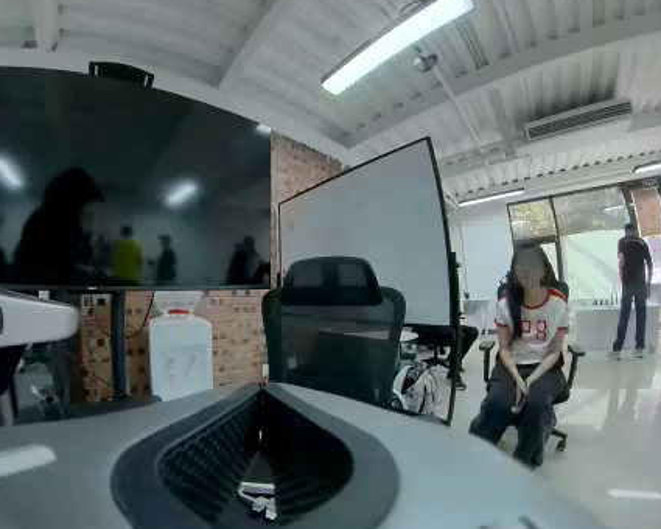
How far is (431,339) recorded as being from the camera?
2.286 metres

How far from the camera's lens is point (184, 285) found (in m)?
0.590

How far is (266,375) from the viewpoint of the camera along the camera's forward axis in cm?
155.8

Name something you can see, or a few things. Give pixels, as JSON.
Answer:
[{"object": "white hanger", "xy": [258, 504]}]

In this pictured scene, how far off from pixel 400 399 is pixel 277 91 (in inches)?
99.18

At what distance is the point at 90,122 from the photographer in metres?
0.378

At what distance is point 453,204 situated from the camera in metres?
4.270

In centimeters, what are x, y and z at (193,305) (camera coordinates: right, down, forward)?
(-64.5, 20.1, 97.6)

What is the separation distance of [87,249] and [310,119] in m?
2.447

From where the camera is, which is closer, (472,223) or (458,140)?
(458,140)

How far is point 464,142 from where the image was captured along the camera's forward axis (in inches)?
113.13

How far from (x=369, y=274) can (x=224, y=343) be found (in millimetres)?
1091

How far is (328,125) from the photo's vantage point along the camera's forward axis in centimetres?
246.4

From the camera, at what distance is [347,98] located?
2081 mm

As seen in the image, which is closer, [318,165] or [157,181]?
[157,181]

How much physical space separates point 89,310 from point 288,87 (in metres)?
2.298

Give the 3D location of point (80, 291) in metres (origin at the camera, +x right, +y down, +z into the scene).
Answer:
(-0.626, 0.070, 0.377)

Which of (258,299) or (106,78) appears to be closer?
(106,78)
